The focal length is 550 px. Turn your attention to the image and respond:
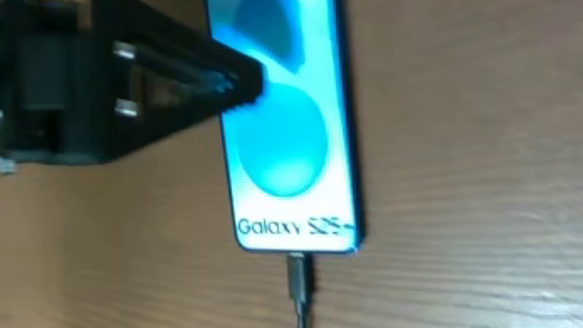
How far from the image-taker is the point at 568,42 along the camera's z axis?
0.643ft

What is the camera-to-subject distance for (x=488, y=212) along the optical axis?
0.22 meters

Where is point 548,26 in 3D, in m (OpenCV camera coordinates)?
(0.091, -0.048, 0.200)

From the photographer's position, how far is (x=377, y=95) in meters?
0.24

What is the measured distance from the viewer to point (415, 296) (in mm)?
240

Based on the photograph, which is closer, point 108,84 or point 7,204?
point 108,84

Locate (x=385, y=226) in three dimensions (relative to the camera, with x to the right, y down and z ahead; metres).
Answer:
(0.042, 0.028, 0.246)

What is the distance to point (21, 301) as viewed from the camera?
1.618ft

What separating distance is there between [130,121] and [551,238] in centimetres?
16.8

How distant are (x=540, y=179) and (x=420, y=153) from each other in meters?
0.05

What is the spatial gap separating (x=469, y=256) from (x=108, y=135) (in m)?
0.15

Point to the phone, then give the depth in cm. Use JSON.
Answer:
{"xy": [283, 89], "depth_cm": 26.6}

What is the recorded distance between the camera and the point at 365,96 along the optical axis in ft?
0.81

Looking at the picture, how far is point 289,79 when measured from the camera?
26.2 cm

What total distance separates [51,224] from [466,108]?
0.35 metres

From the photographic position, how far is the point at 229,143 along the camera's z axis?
0.955 feet

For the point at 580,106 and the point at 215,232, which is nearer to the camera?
the point at 580,106
